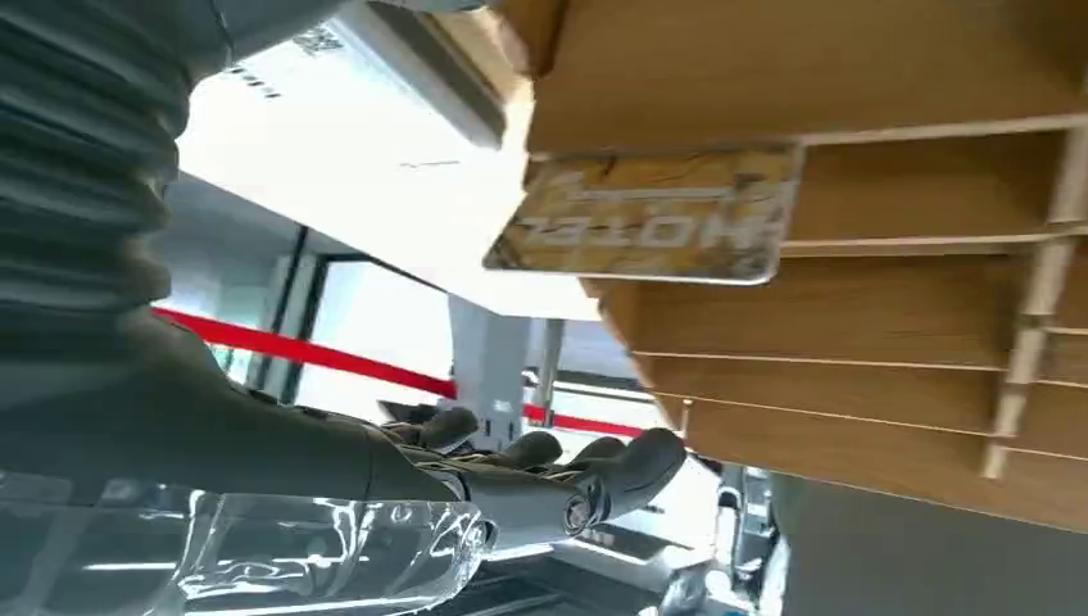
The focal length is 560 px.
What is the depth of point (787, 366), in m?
0.178
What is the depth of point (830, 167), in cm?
12.0
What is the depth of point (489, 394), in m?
1.496
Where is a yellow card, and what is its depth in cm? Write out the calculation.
Location: (648, 212)
Endpoints: (516, 214), (789, 214)
Size in the image = 789 - 516 = 273 px
Real size ≈ 5.2 cm
Distance = focal length × real size / size in the image = 560 × 5.2 / 273 = 10.7 cm
